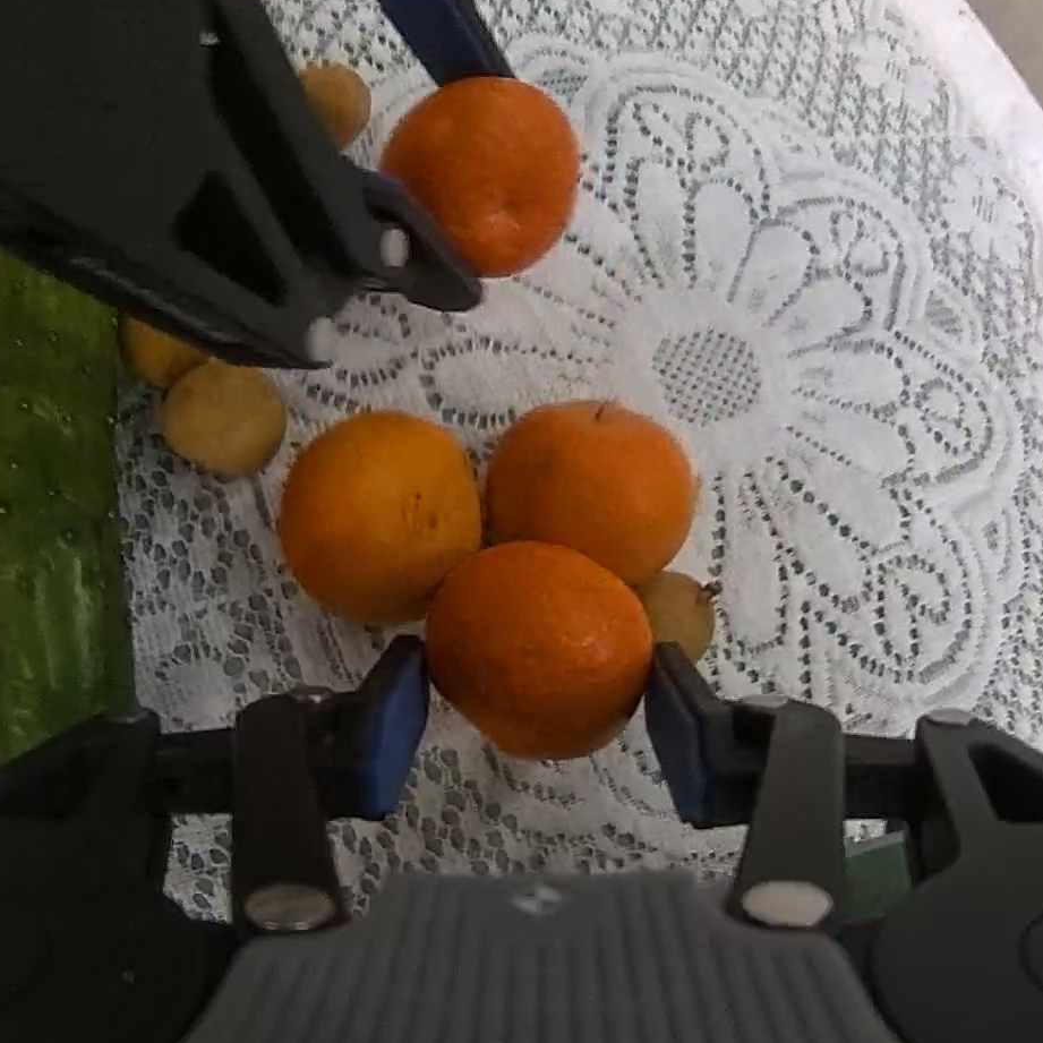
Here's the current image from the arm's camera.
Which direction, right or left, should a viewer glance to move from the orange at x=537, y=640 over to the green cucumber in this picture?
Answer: Left
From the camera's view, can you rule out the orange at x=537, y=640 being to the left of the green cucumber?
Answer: Yes
